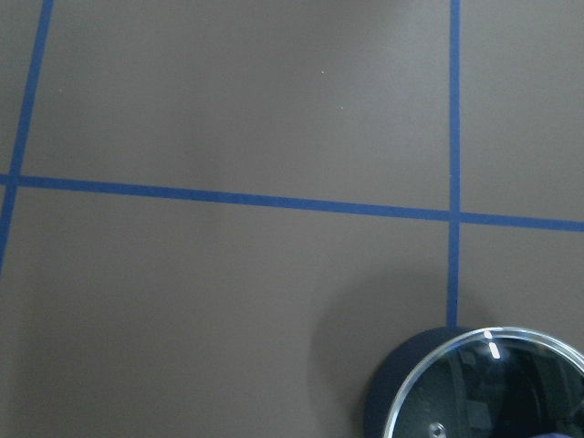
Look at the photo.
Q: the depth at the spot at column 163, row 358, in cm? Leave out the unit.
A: 36.3
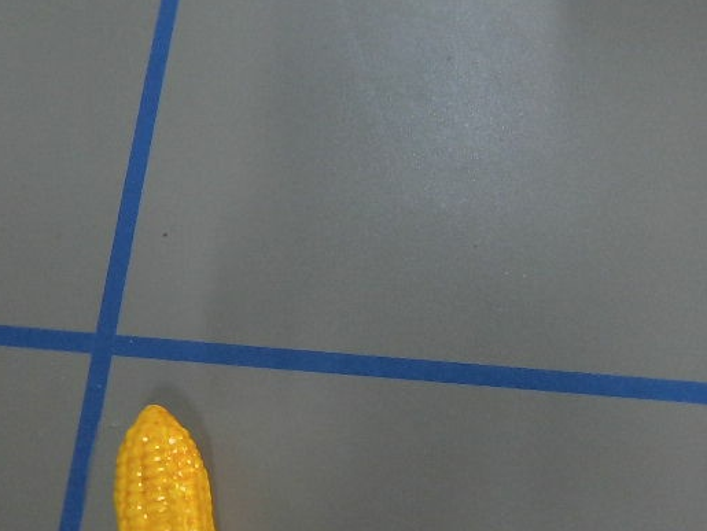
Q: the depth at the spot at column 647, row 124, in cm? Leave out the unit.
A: 32.0
